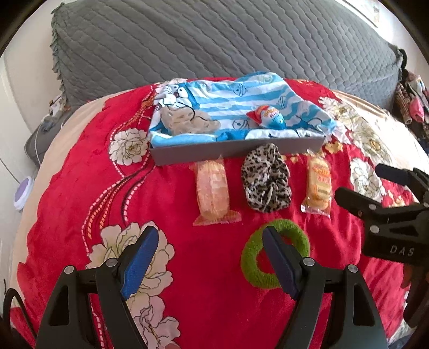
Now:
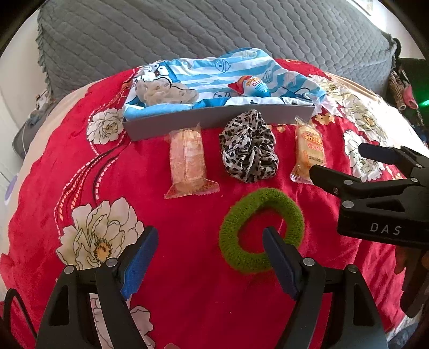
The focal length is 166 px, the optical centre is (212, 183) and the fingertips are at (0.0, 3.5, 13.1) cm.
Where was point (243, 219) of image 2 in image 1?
[261, 246]
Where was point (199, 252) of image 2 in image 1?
[223, 272]
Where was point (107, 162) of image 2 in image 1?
[134, 185]
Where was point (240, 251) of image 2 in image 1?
[258, 272]
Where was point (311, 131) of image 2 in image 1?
[321, 163]
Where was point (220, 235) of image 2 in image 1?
[242, 258]
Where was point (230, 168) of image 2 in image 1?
[251, 203]
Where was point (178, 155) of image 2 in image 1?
[205, 187]
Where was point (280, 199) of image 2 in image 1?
[291, 229]
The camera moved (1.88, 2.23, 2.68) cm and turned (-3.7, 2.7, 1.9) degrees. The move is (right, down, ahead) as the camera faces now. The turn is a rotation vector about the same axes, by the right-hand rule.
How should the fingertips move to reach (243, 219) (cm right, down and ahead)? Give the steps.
Same point in image 1: (261, 246)
Lens distortion: too large to triangulate
Estimated depth ~ 13.9 cm
Right of the camera = (x - centre x) * depth / focal length = (243 - 212) * 13.9 / 166 = 2.6 cm
Down from the camera = (y - centre y) * depth / focal length = (219 - 183) * 13.9 / 166 = 3.0 cm
Offset = (right, down, depth) - fingertips = (2.6, 3.0, 13.9) - (0.0, 3.5, 13.1) = (2.6, -0.5, 0.8) cm
Would the fingertips close on that exact spot? maybe
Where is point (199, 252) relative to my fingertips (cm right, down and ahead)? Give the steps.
Same point in image 1: (223, 272)
Lens distortion: too large to triangulate
Estimated depth ~ 14.0 cm
Right of the camera ~ -1.1 cm
Down from the camera ~ 6.1 cm
Offset = (right, down, depth) - fingertips = (-1.1, 6.1, 14.0) - (0.0, 3.5, 13.1) = (-1.1, 2.6, 0.9) cm
Would the fingertips close on that exact spot? no
